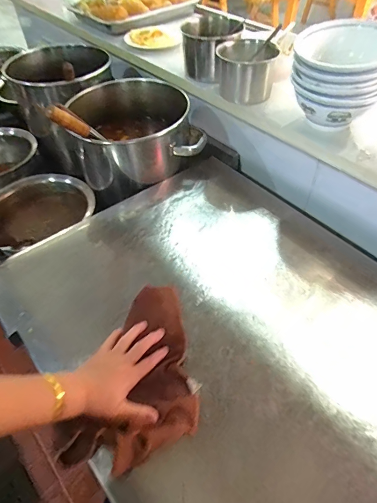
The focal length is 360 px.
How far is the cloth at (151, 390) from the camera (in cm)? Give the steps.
Endpoints: (162, 286), (72, 465)
True span ≈ 30.5 cm
Span in the image = √((162 − 72)² + (465 − 286)²) = 200 px
Depth = focal length × true span ÷ span in the image = 360 × 30.5 ÷ 200 = 54.9 cm
